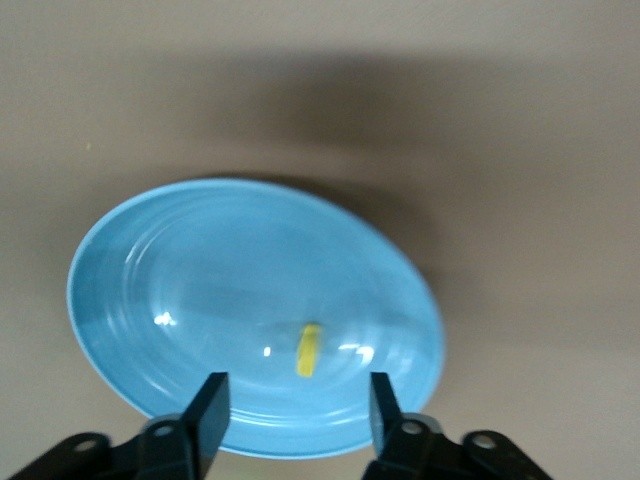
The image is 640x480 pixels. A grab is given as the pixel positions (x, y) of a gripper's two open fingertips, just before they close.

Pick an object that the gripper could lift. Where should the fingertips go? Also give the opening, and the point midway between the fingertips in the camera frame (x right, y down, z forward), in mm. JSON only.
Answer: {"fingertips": [[280, 346], [334, 351]], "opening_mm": 32, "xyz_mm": [-9, 61, 225]}

